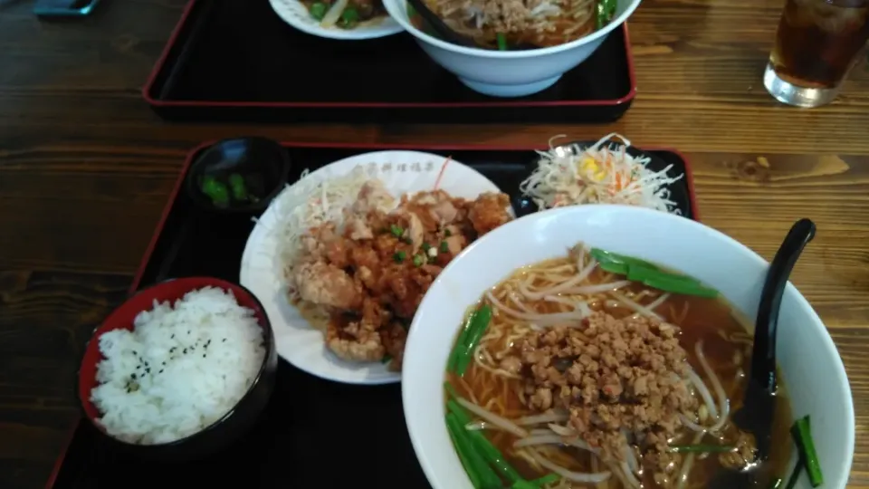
**Tell me the width of the black bowl with rice at [179, 369] in the real world.**
approx. 12.9 centimetres

**Straight-line distance, the white plate at [271, 265] to the small black dish at [635, 153]?**
approx. 28.8 centimetres

**Would you say the small black dish at [635, 153] or the chopped green onion garnish at [650, 274] is farther from the camera?**
the small black dish

**Which spans more at its longest, the shredded cabbage at [597, 177] or the fried chicken piece at [327, 286]?**
the shredded cabbage

**What size is the chopped green onion garnish at [650, 274] along its longest edge?**
approx. 8.3 centimetres

**What's the real length of the small black dish at [635, 153], longest dimension?**
approx. 13.4 centimetres

**How far away from the viewer does the shredded cabbage at [597, 177] sit?**
approx. 63.9 centimetres

